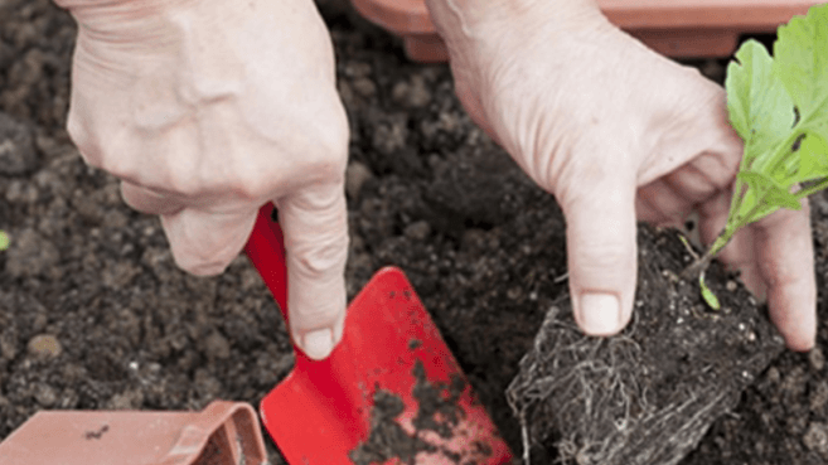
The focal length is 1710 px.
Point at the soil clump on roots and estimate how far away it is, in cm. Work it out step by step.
Pixel: (644, 369)
Edge pixels: (526, 442), (750, 299)
Size in the image = sqrt((750 - 526)^2 + (442 - 299)^2) = 266 px
True size ≈ 10.3 cm
Depth = focal length * true size / size in the image = 1710 * 10.3 / 266 = 66.2 cm
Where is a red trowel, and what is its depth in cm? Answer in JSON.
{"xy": [385, 420], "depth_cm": 72.1}
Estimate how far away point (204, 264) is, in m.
0.633
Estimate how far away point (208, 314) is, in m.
0.743
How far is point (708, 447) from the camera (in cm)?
70.5
